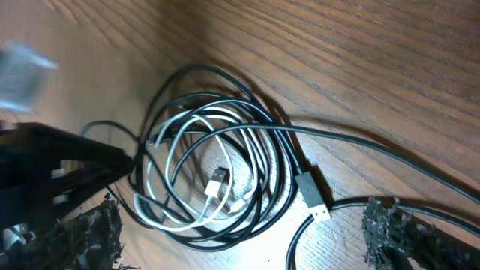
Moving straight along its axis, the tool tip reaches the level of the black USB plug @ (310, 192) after 8.0 centimetres.
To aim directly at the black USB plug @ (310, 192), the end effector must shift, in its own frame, down.
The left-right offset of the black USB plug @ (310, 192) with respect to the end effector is 5.6 centimetres right.
